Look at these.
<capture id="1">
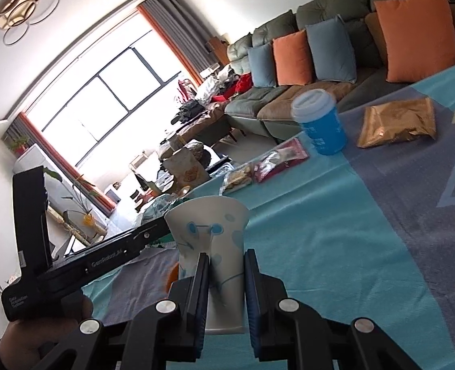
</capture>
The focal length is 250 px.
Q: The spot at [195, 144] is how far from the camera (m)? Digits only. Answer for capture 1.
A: 1.65
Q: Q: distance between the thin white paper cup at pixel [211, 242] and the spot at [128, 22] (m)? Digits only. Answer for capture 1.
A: 4.52
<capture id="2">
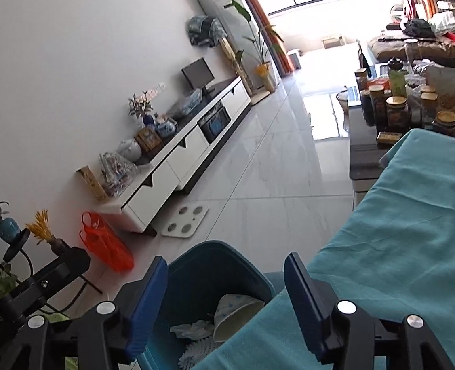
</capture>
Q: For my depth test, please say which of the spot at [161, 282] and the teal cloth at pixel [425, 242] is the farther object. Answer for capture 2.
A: teal cloth at pixel [425, 242]
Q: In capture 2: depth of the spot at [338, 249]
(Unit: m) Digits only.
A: 0.21
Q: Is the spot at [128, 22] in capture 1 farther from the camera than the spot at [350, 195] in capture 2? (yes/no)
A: yes
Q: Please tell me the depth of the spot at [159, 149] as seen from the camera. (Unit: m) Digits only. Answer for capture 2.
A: 1.78
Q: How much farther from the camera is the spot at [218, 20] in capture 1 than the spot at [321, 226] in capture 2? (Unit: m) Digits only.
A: 1.77
